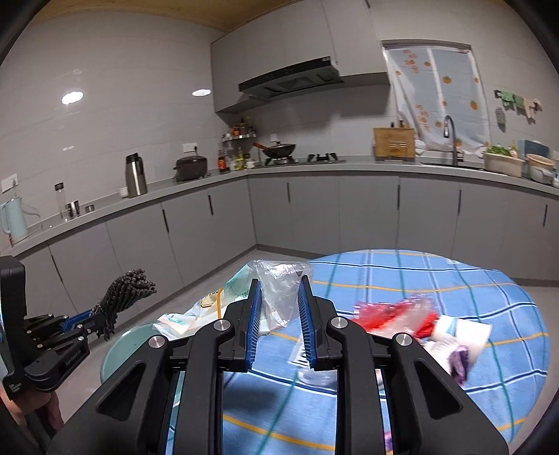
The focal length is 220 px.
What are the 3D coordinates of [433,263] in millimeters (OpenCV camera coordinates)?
(388, 84, 429)

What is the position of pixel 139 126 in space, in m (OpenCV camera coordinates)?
(-1.193, -0.897, 1.447)

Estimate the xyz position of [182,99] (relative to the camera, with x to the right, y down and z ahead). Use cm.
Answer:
(-94.3, -130.4, 173.5)

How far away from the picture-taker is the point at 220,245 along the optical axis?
1701 millimetres

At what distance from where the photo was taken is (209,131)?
6.867ft

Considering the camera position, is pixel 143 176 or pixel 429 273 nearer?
pixel 429 273

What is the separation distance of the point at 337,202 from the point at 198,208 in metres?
0.996

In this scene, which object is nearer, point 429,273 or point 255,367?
point 255,367

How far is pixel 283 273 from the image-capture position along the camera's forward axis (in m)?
0.137

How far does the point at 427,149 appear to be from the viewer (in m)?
1.419

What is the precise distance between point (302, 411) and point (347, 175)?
1.398m

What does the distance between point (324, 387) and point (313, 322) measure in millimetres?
215

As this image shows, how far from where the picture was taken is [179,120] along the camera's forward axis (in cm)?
176.6

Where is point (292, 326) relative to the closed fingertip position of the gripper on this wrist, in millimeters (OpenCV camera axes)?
(25, 121, 199)

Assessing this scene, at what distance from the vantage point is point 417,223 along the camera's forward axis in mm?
1198

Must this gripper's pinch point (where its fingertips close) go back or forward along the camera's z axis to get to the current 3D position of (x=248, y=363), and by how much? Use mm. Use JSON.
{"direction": "back", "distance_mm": 62}

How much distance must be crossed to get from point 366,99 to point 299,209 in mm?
1189

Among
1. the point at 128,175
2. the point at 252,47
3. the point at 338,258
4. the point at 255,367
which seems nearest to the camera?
the point at 255,367

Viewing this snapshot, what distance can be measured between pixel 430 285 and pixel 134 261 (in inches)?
54.99

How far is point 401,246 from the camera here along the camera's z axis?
1310 millimetres

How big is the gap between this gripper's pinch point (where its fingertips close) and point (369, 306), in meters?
0.199

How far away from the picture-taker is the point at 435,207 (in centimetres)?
109.7

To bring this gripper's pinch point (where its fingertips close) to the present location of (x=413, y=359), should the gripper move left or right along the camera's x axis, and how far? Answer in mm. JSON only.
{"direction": "right", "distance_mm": 46}

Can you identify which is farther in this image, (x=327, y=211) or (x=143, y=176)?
(x=327, y=211)

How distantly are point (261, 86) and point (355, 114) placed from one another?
0.884 metres

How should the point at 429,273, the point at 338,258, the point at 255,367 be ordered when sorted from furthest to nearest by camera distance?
the point at 338,258
the point at 429,273
the point at 255,367

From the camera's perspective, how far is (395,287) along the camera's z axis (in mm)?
383
